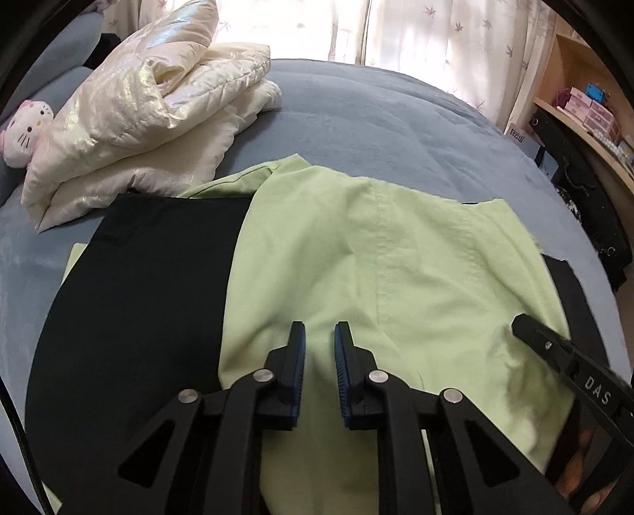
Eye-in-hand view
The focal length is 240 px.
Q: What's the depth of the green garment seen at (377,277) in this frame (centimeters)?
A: 14.6 cm.
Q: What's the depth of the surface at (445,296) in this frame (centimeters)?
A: 14.4 cm.
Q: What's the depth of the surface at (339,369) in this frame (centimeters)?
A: 9.2 cm.
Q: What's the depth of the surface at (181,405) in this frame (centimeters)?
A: 6.0 cm.
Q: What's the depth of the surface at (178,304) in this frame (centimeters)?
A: 11.8 cm.
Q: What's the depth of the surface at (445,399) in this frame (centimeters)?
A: 6.3 cm.
